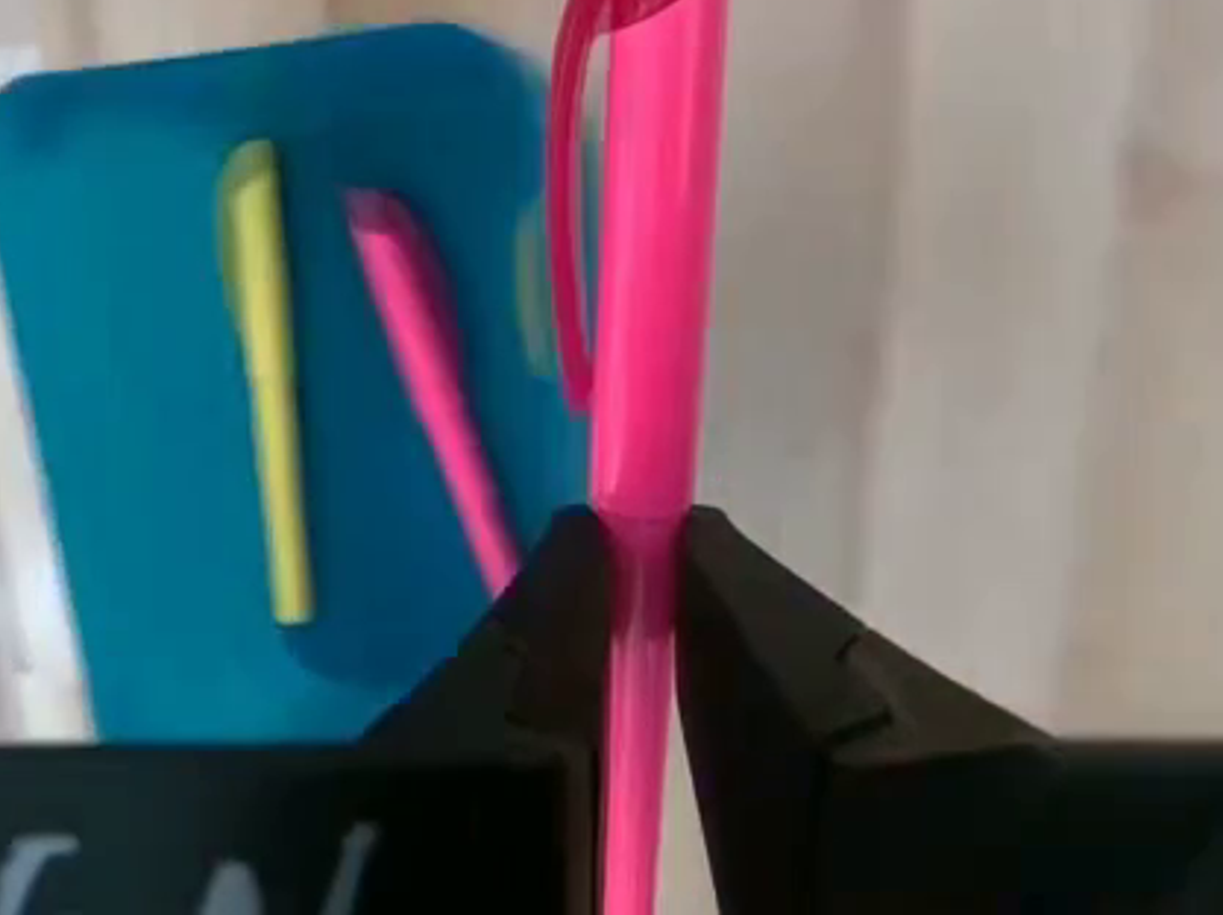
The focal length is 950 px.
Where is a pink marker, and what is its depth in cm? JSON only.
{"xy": [646, 1], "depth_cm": 8.3}
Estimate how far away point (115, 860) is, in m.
0.04
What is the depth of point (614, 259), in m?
0.09
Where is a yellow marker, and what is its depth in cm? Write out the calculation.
Pixel: (253, 265)
Edges: (241, 149), (293, 624)
Apparent size = √((293 − 241)² + (624 − 149)²) = 478 px
Real size ≈ 13.3 cm
Distance from the camera = focal length × real size ÷ apparent size = 950 × 13.3 ÷ 478 = 26.4 cm
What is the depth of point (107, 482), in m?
0.23
